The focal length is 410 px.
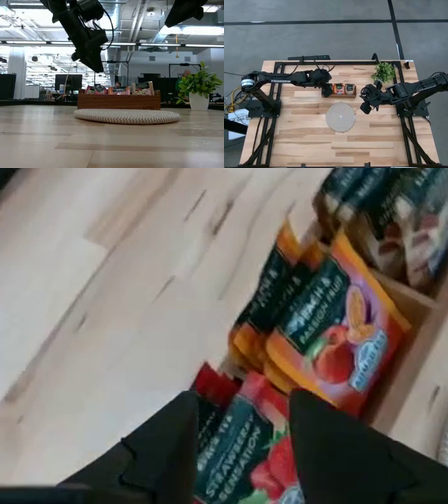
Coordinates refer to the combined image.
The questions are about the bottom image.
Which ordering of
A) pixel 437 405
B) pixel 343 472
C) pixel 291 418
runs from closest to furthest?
1. pixel 343 472
2. pixel 291 418
3. pixel 437 405

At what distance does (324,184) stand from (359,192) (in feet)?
0.058

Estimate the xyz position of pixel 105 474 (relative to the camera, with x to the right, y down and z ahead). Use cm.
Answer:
(-1.8, 2.1, 6.2)

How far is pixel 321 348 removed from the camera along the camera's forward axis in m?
0.181

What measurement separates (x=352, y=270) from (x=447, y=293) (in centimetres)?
5.0

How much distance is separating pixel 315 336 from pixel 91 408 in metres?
0.134

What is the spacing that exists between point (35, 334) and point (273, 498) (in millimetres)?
169

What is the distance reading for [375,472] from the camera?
0.064m

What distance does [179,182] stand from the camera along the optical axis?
0.907 feet

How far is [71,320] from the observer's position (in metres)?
0.247

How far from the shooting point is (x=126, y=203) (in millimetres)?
272

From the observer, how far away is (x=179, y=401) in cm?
9.7

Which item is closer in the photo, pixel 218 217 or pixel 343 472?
pixel 343 472

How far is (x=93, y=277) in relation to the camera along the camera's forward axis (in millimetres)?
256

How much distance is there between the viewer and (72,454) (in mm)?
223

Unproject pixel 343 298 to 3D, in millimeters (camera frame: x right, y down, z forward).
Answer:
(53, -17, 184)

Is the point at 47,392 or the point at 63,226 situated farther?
the point at 63,226
